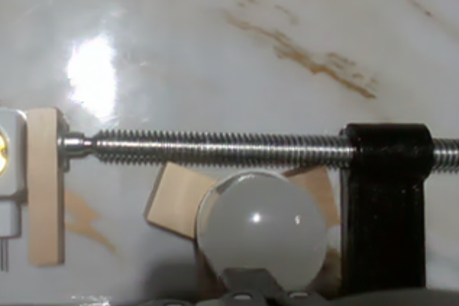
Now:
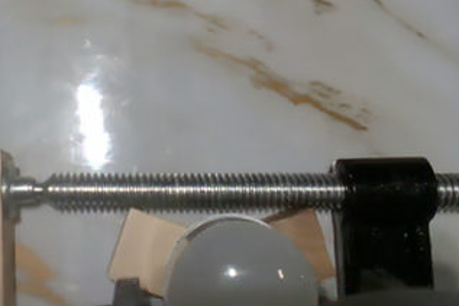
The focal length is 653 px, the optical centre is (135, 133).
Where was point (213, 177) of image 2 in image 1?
[239, 137]
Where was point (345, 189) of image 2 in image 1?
[353, 150]
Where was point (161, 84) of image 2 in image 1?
[195, 53]
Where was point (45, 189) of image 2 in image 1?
[94, 143]
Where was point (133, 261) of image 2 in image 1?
[169, 208]
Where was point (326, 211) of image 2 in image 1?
[335, 168]
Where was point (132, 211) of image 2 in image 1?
[169, 164]
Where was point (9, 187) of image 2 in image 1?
[63, 141]
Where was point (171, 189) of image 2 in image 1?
[203, 146]
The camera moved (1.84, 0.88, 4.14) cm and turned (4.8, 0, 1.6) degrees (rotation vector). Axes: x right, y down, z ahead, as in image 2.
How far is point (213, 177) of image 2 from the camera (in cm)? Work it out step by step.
Match in image 1: (239, 137)
Lens distortion: small
Without the rotation = (239, 137) rotated by (-4.8, 0, -1.6) degrees = (240, 189)
Parallax in x = 240 − 213 = 27 px
Pixels from centre = 240 − 135 = 105 px
Depth = (focal length × move right − pixels from centre × move ahead) ÷ parallax = (653 × 1.84 − 105 × 4.14) ÷ 27 = (1201.52 − 434.7) ÷ 27 = 766.82 ÷ 27 = 28.4 cm
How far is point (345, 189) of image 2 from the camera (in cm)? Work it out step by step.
Match in image 1: (353, 150)
Lens distortion: small
Without the rotation = (353, 150) rotated by (-4.8, 0, -1.6) degrees = (355, 199)
Parallax in x = 355 − 345 = 10 px
Pixels from centre = 355 − 135 = 220 px
Depth = (focal length × move right − pixels from centre × move ahead) ÷ parallax = (653 × 1.84 − 220 × 4.14) ÷ 10 = (1201.52 − 910.8) ÷ 10 = 290.72 ÷ 10 = 29.1 cm
